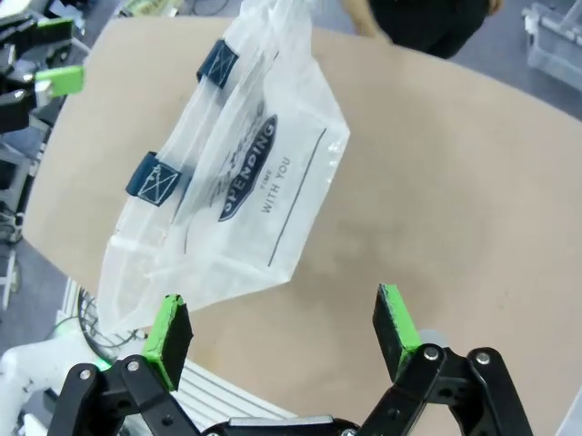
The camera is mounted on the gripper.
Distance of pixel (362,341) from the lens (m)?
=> 0.444 meters
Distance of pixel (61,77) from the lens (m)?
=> 0.178 meters
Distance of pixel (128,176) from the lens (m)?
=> 0.560 meters
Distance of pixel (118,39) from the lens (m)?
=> 0.620 meters
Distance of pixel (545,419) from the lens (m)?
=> 0.360 meters
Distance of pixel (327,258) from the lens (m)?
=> 0.466 meters
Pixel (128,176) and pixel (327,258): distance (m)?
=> 0.391 meters
